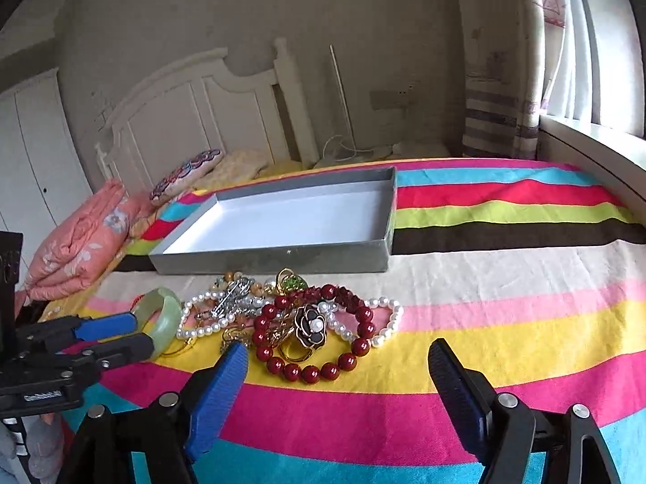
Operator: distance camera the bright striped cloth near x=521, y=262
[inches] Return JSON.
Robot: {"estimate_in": 7.8}
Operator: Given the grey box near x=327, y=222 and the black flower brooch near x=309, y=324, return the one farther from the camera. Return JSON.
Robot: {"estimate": "grey box"}
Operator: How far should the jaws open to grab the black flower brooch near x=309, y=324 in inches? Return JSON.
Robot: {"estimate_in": 0.8}
